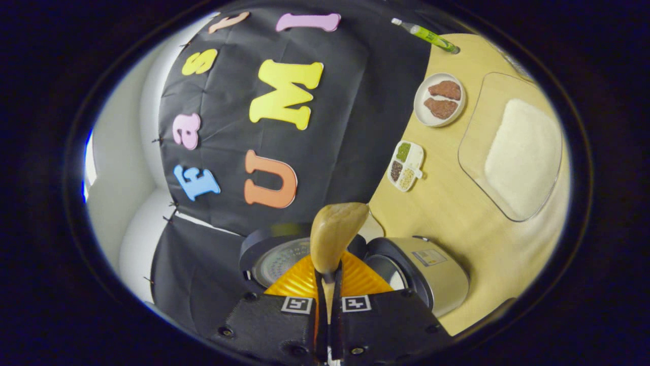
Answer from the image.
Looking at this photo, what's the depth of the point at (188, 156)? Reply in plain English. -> Somewhere near 699 millimeters.
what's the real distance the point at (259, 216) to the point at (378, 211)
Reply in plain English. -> Straight line: 627 millimeters.
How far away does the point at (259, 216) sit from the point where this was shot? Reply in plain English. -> 855 millimeters from the camera.
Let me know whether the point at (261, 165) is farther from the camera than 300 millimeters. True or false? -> true
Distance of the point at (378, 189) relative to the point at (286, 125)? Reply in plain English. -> Just about 511 millimeters.
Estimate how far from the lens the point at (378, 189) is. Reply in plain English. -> Looks like 673 millimeters.
